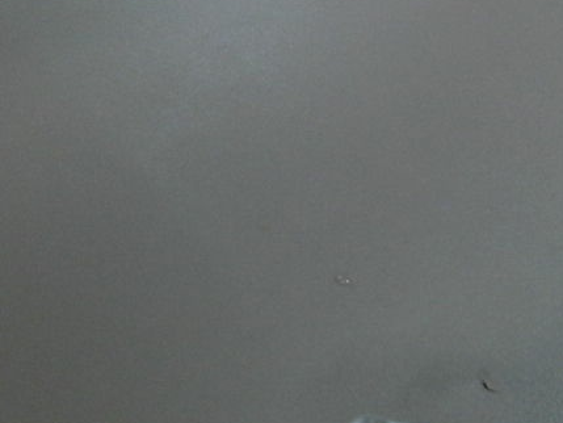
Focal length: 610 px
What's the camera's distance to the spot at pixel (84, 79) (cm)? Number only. 29
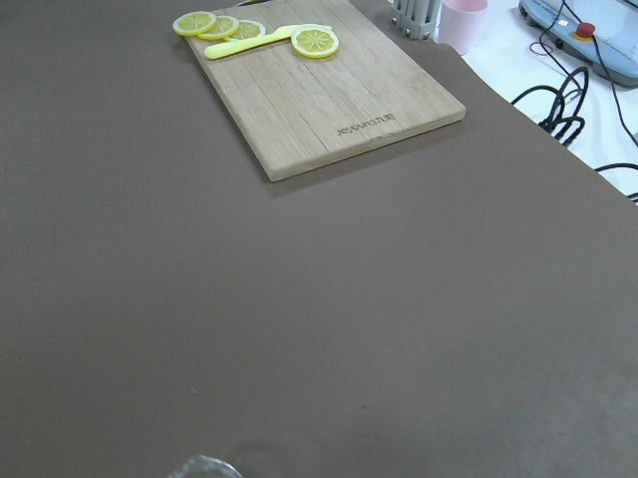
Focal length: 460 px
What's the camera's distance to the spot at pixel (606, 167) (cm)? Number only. 61
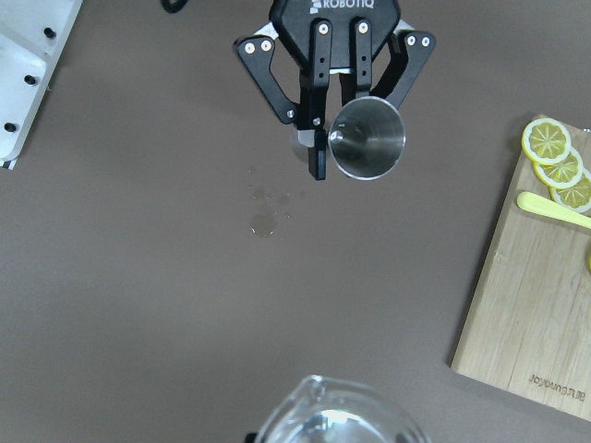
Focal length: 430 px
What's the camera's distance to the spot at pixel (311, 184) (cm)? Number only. 52
